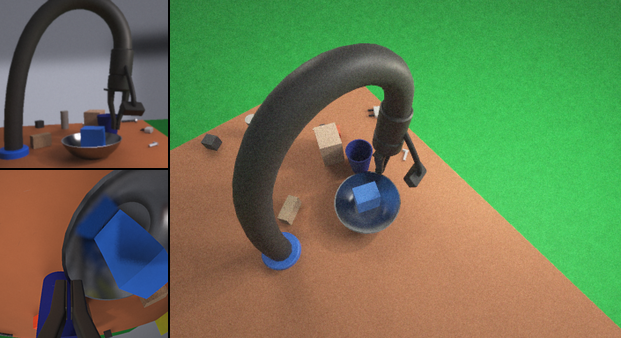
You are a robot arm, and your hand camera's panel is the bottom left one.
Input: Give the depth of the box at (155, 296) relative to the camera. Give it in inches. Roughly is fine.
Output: 10 in
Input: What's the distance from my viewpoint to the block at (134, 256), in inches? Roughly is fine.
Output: 4 in
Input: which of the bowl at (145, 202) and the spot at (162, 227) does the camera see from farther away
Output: The spot at (162, 227)
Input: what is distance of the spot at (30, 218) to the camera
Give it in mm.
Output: 119 mm
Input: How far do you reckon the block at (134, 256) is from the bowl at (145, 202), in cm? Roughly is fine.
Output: 8 cm
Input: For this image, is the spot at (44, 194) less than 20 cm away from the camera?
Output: Yes
